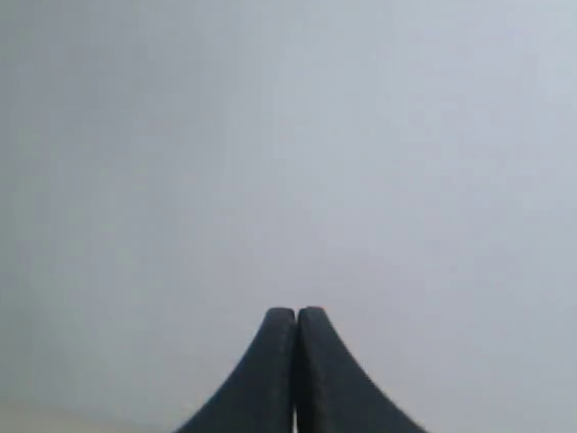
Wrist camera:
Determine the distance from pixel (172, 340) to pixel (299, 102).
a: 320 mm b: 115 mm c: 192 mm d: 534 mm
a
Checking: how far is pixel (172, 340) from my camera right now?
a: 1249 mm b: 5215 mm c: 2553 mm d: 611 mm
d
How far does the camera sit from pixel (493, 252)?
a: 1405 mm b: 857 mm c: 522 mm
c
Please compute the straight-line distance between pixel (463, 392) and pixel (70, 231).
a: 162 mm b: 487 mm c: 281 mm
b
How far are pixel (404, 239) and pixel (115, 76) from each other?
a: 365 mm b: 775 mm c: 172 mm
a
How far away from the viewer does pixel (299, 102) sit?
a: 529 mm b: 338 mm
a
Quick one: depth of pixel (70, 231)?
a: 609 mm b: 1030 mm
a
